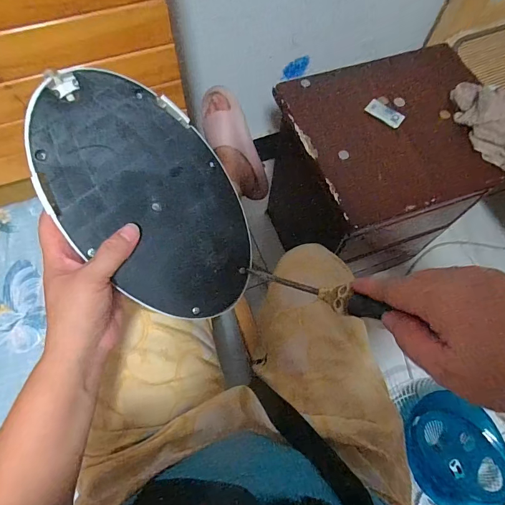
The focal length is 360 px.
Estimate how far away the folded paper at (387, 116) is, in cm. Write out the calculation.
Edge pixels: (368, 103), (401, 124)
Actual span ≈ 7.1 cm
Span in pixels = √((401 - 368)² + (124 - 103)²) = 39 px
Depth = focal length · actual span / span in pixels = 360 · 7.1 / 39 = 65.5 cm
